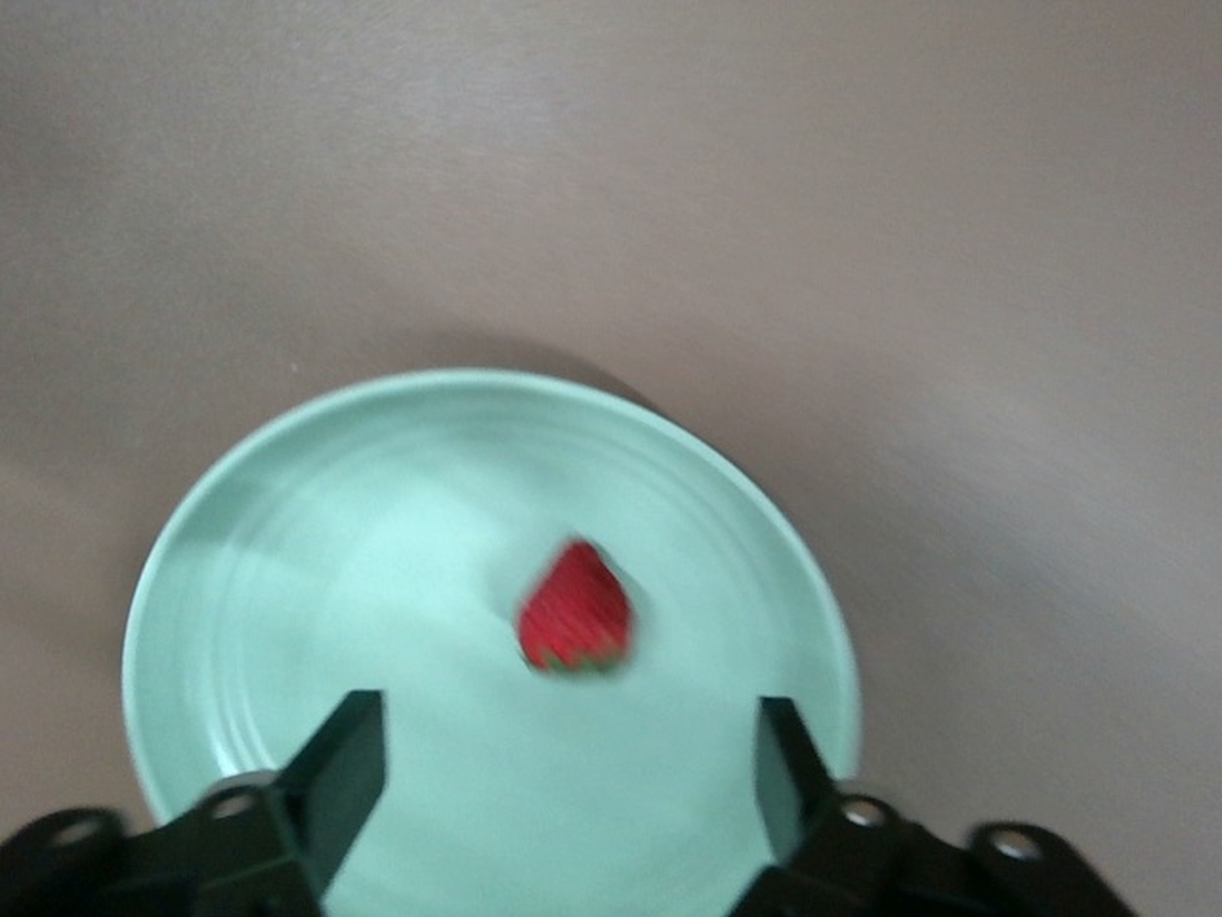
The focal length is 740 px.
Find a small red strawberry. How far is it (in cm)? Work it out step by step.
Location: (575, 621)
Edge pixels: (575, 541), (575, 669)
Size in pixels = 669 - 541 = 128 px
Actual size ≈ 3.4 cm
Depth = focal length * actual size / size in pixels = 740 * 3.4 / 128 = 19.7 cm
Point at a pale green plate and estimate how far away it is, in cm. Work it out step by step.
Location: (367, 543)
Edge pixels: (126, 643), (848, 643)
Size in pixels = 848 - 126 = 722 px
Actual size ≈ 19.0 cm
Depth = focal length * actual size / size in pixels = 740 * 19.0 / 722 = 19.5 cm
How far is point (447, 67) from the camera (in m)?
0.181
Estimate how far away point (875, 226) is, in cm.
18.9
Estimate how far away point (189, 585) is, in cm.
19.6
